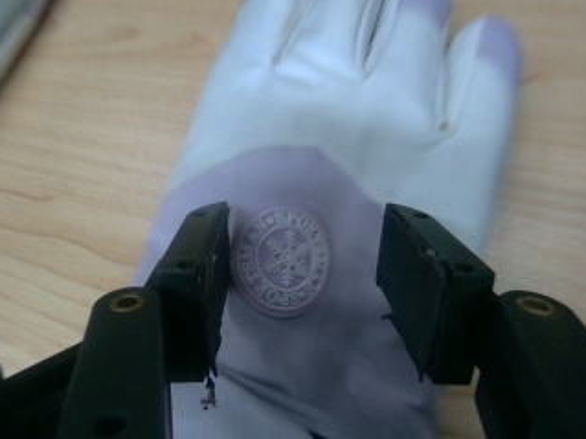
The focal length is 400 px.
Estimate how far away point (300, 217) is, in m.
0.100
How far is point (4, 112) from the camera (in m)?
0.194
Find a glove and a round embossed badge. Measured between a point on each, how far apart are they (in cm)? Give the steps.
Glove: pixel (353, 120), depth ≈ 11.3 cm
Round embossed badge: pixel (281, 250), depth ≈ 9.8 cm
Gap in the image plane ≈ 4.1 cm
Depth gap = 11.3 - 9.8 = 1.5 cm
Total distance = sqrt(gap in the image plane^2 + depth gap^2) = sqrt(4.1^2 + 1.5^2) = 4.4 cm
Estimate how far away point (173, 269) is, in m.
0.069
